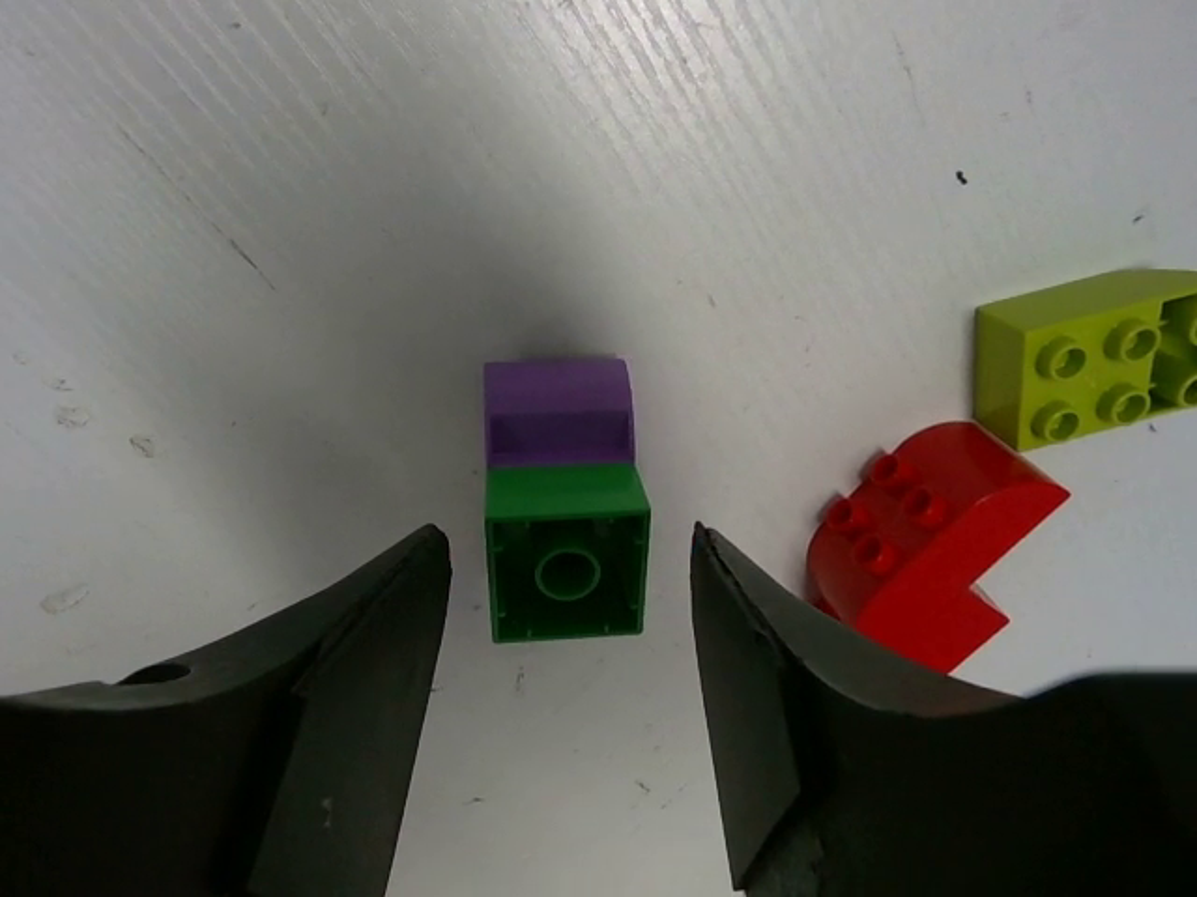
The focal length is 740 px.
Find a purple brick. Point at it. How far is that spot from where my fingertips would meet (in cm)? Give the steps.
Where the fingertips would meet: pixel (568, 541), depth: about 14.9 cm
Purple brick: pixel (554, 412), depth: about 15.0 cm
Forward = object depth - fingertip depth = 15.0 - 14.9 = 0.1 cm
Right of the fingertips: about -0.3 cm
Down from the fingertips: about -2.6 cm
Straight-line distance = sqrt(forward^2 + right^2 + down^2) = sqrt(0.1^2 + (-0.3)^2 + (-2.6)^2) = 2.6 cm
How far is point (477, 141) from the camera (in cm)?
14.4
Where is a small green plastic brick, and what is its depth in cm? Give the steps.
Pixel: (1087, 355)
Opposite edges: (1070, 283), (1106, 428)
Apparent size = sqrt((1106 - 1070)^2 + (428 - 283)^2) = 149 px
Real size: about 3.5 cm
Depth = focal length * real size / apparent size = 740 * 3.5 / 149 = 17.4 cm
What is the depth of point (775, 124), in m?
0.15
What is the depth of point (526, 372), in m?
0.16
